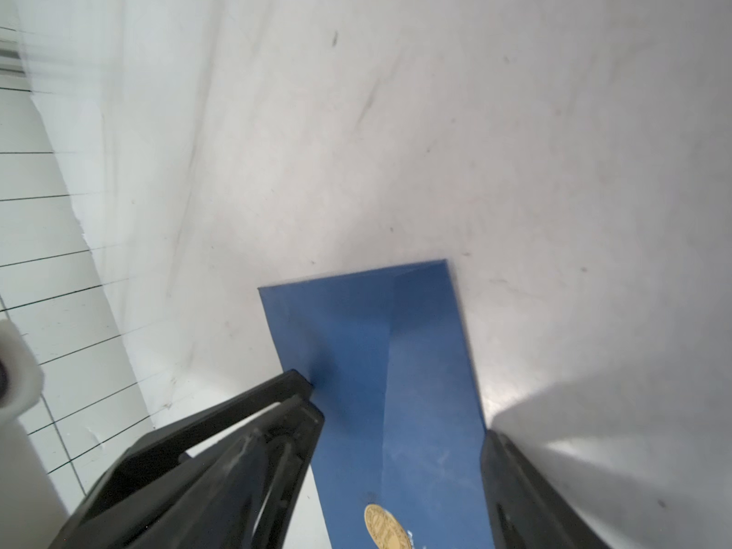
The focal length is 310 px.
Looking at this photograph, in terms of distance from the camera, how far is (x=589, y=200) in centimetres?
6.5

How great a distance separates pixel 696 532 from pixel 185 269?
26.0 cm

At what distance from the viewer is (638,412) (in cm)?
6.9

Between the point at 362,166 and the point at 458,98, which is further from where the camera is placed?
the point at 362,166

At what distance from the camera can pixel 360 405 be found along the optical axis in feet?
0.439

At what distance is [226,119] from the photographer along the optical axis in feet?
0.458

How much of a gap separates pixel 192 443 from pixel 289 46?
15.6 centimetres

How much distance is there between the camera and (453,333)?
0.095 metres

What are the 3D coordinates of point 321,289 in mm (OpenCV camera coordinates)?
(-19, 6, 130)

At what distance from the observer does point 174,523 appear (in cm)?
6.3

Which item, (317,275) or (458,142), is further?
(317,275)

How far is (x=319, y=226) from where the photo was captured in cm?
12.1

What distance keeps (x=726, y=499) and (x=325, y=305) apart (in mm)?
120

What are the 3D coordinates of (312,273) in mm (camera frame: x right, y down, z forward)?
(-23, 0, 132)

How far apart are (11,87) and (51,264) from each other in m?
0.237

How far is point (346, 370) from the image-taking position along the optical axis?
13.4 cm

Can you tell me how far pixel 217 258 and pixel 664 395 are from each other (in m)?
0.196

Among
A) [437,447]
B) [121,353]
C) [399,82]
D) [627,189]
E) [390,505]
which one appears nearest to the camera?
[627,189]

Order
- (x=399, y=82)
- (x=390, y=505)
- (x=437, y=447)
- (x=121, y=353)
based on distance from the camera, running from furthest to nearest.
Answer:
(x=121, y=353), (x=390, y=505), (x=437, y=447), (x=399, y=82)

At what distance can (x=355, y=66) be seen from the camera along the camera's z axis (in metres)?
0.092

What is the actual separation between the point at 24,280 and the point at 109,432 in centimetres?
24.9

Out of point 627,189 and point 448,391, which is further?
point 448,391

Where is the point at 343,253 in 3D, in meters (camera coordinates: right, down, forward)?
(-0.008, -0.008, 0.117)
